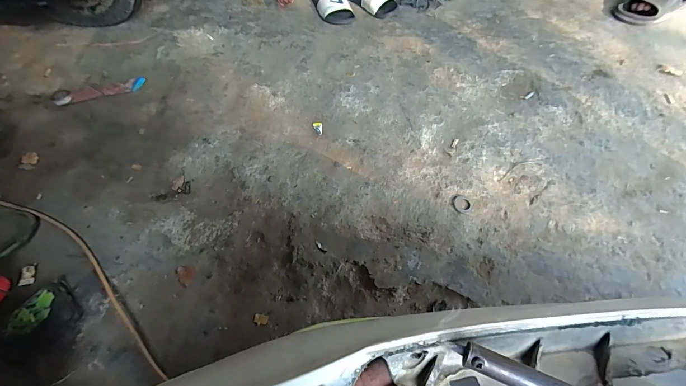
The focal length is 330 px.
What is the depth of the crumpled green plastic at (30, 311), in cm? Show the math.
Edge pixels: (6, 333), (53, 293)
Physical span ≈ 11.7 cm
Apparent span = √((53 − 6)² + (333 − 293)²) = 62 px
Depth = focal length × physical span / apparent span = 330 × 11.7 / 62 = 62.3 cm
